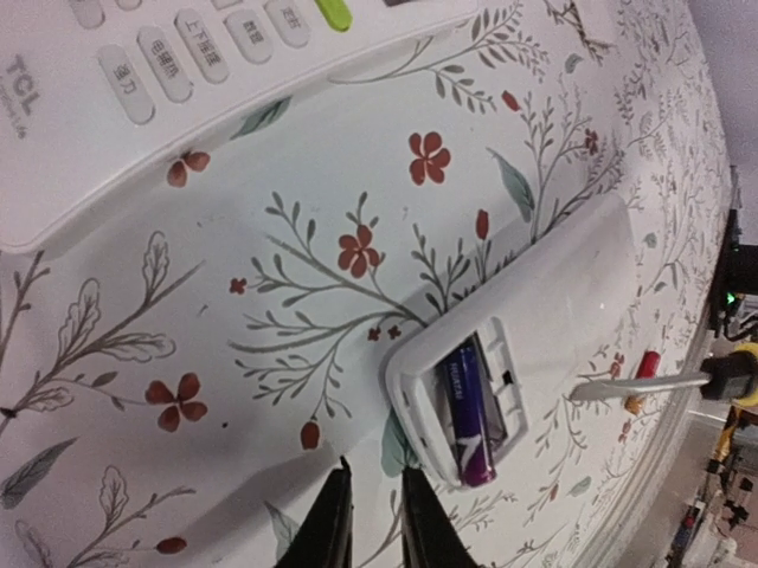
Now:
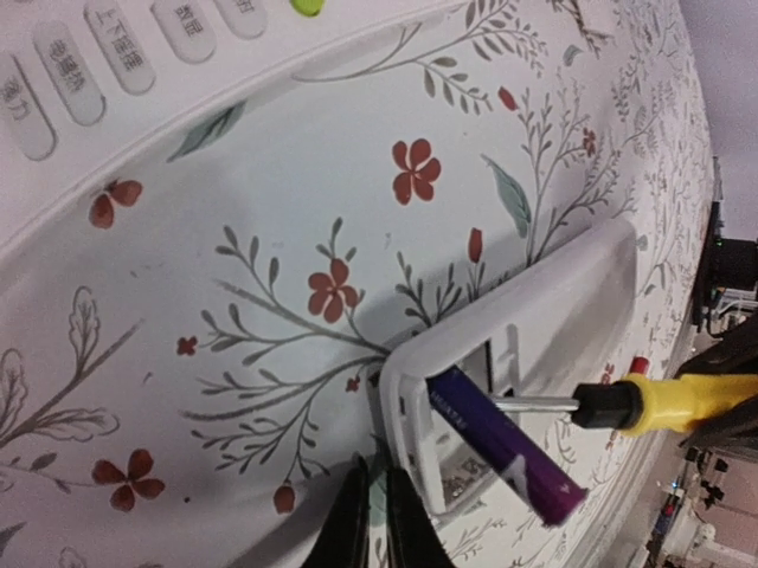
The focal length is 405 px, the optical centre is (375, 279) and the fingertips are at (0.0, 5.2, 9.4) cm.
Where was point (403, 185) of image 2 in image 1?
[418, 169]
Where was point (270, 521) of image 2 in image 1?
[296, 455]
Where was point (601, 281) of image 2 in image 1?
[586, 264]
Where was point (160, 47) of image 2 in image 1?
[232, 50]
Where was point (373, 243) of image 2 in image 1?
[393, 214]
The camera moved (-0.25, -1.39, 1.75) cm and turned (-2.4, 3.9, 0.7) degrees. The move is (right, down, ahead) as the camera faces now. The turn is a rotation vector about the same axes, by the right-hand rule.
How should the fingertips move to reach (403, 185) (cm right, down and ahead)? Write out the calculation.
In image 1: (418, 169)
Lens distortion: small
Corrected for the turn = (418, 169) rotated by (2.4, -3.9, -0.7) degrees = (389, 151)
Disparity in y = 151 - 185 = -34 px
Pixels from centre = 151 - 279 = -128 px
Depth = (focal length * move down - pixels from centre * move ahead) / disparity = (405 * (-1.39) - (-128) * 1.75) / (-34) = (-562.95 - (-224)) / (-34) = -338.95 / (-34) = 10.0 cm
Right of the camera = (x - centre x) * depth / focal length = (403 - 375) * 10.0 / 405 = 0.7 cm
Down from the camera = (y - centre y) * depth / focal length = (185 - 279) * 10.0 / 405 = -2.3 cm
Offset = (right, down, depth) - fingertips = (0.7, -2.3, 10.0) - (0.0, 5.2, 9.4) = (0.7, -7.5, 0.6) cm
Would closing now pinch that exact spot? no
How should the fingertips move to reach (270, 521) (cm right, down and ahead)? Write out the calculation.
In image 1: (296, 455)
Lens distortion: too large to triangulate
Depth: about 8.1 cm
Right of the camera: about -2.5 cm
Down from the camera: about 5.7 cm
Offset = (right, down, depth) - fingertips = (-2.5, 5.7, 8.1) - (0.0, 5.2, 9.4) = (-2.5, 0.5, -1.3) cm
Would closing now pinch that exact spot? maybe
